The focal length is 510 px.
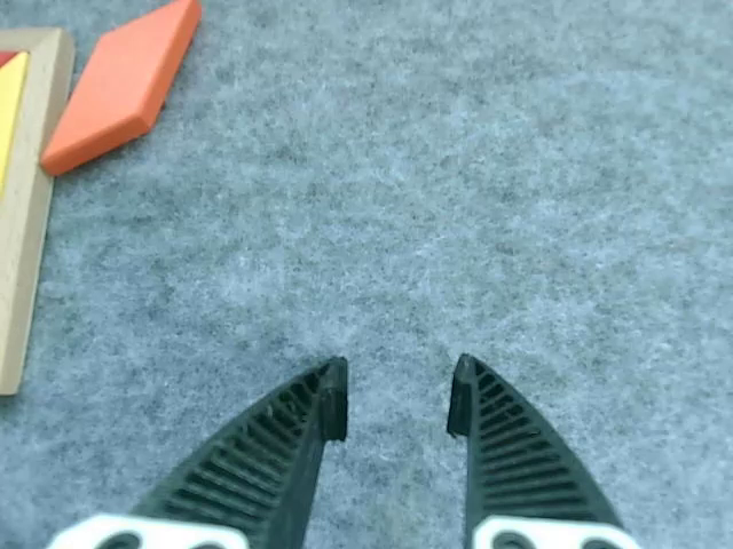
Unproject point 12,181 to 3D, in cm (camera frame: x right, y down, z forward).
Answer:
(-11.2, -2.9, 15.8)

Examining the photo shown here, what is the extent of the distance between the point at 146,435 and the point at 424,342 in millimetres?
82

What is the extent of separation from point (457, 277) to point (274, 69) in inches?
3.70

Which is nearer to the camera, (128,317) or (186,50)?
(128,317)

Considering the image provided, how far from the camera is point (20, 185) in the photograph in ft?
0.516

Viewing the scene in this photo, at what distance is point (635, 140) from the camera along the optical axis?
161 mm

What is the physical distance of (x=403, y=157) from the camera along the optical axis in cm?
16.3

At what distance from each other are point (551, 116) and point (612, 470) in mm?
106

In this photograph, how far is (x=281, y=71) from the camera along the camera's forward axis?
6.85 inches

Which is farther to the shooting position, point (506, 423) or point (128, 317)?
point (128, 317)

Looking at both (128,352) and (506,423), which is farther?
(128,352)

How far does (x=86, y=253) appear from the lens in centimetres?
16.0

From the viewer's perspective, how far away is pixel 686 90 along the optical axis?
165 mm

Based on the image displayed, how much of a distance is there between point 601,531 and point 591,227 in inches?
3.90

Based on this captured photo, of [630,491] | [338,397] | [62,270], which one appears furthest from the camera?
[62,270]

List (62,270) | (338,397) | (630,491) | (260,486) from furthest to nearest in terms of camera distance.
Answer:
1. (62,270)
2. (630,491)
3. (338,397)
4. (260,486)

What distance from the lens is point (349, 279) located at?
0.154 metres

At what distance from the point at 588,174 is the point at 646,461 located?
8.3 cm

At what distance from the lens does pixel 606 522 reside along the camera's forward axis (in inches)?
3.02

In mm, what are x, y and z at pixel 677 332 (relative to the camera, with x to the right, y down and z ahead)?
(83, 16, 145)

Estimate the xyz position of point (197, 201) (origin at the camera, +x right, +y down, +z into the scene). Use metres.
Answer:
(-0.057, -0.023, 0.163)

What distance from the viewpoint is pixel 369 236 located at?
0.515 ft
